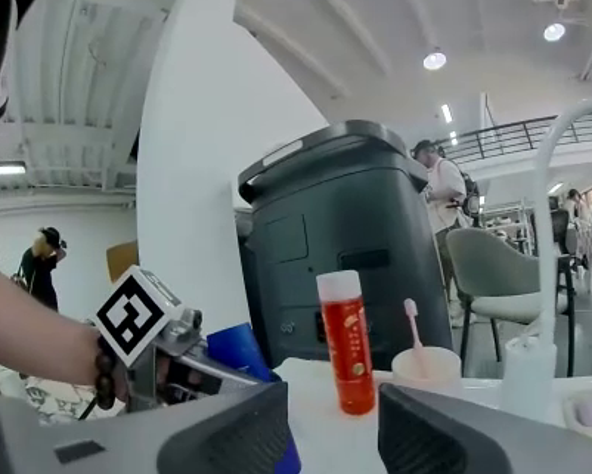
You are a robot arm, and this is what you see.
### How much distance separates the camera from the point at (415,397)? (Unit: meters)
0.061 meters

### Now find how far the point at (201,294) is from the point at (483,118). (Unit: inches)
243.2 inches

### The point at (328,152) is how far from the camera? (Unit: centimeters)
56.5 centimeters

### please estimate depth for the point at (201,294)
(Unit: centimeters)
56.0 centimeters

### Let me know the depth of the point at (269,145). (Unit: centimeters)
204.8 centimeters

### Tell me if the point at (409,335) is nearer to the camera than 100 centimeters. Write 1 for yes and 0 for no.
1

